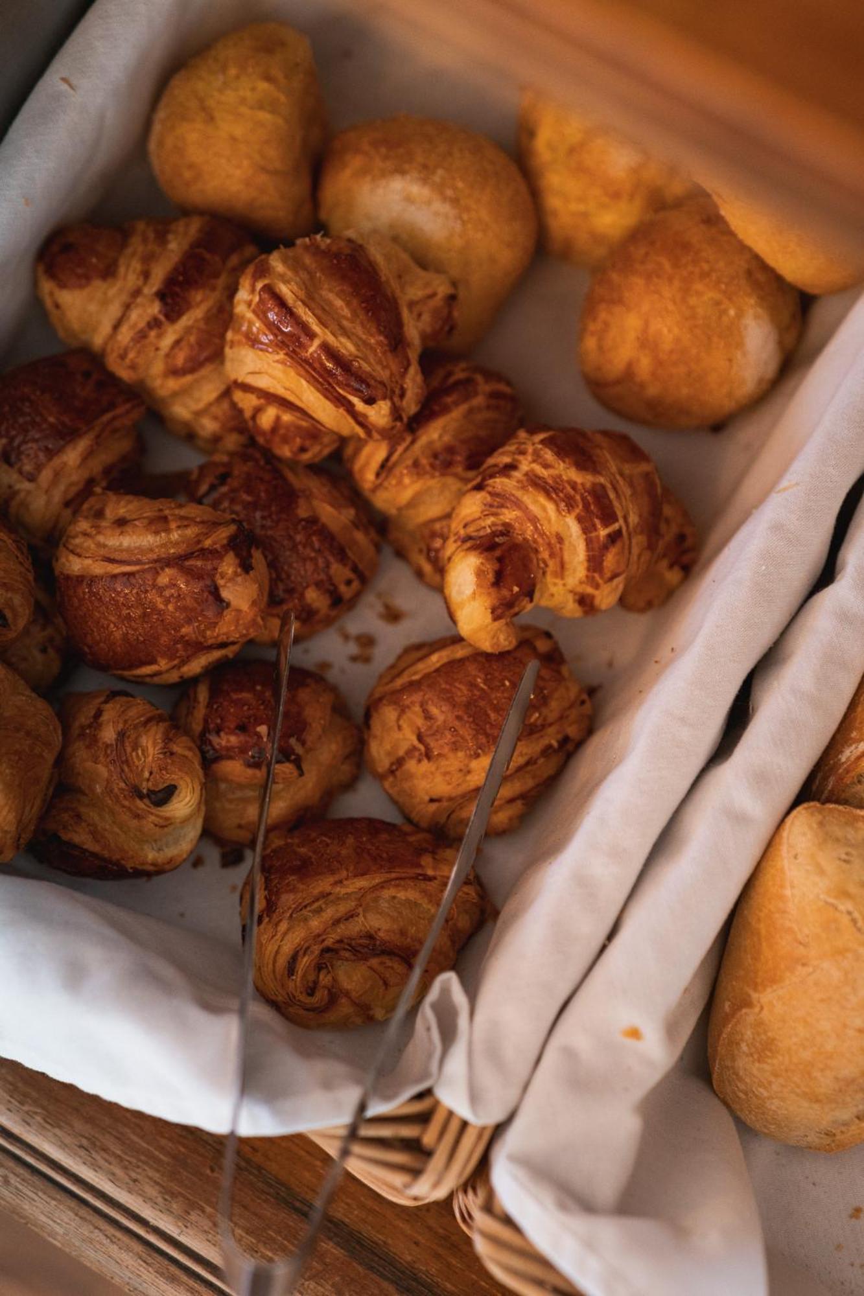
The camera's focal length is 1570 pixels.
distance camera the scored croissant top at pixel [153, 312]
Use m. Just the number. 0.545
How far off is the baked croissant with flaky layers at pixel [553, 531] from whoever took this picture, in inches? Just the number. 20.7
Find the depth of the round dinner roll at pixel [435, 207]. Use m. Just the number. 0.563
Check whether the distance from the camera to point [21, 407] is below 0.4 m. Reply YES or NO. NO.
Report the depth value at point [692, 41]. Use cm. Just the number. 30.2
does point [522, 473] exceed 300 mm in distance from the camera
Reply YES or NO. YES.
